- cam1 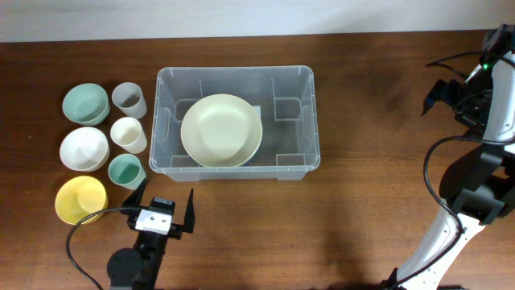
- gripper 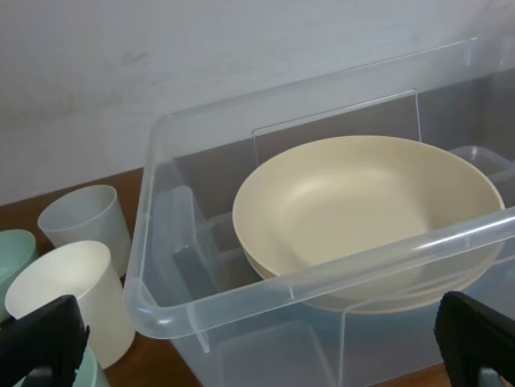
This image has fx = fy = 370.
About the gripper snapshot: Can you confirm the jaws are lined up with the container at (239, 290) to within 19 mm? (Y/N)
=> N.
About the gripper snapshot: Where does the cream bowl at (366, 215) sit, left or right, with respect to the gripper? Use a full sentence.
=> Relative to the end effector, the cream bowl at (366, 215) falls on the right.
